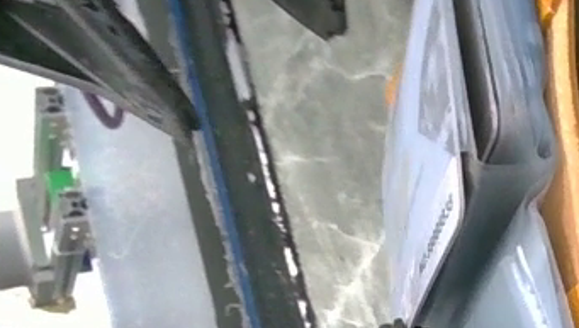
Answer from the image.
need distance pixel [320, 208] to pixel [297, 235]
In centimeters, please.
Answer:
2.6cm
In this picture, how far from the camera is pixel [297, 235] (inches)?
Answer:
12.0in
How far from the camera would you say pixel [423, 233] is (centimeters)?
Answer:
13.3cm
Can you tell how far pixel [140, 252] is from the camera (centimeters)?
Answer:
58.5cm
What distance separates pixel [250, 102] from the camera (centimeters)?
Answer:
33.7cm
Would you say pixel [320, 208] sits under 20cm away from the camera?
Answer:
no
